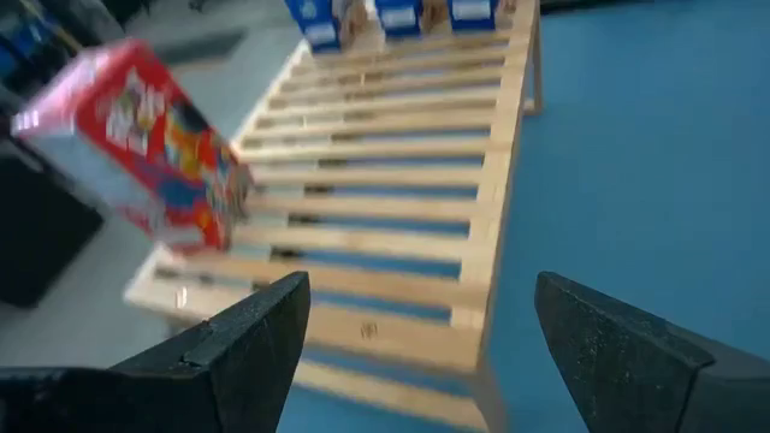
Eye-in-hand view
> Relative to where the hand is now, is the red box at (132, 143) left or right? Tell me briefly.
Left!
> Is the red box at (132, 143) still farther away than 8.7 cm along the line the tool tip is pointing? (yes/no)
yes
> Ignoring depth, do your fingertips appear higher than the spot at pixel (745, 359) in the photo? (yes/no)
Yes.
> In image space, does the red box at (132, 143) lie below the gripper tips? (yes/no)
No.
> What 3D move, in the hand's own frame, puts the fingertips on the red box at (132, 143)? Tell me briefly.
Move 15.1 cm left, 2.2 cm up and 11.6 cm forward.
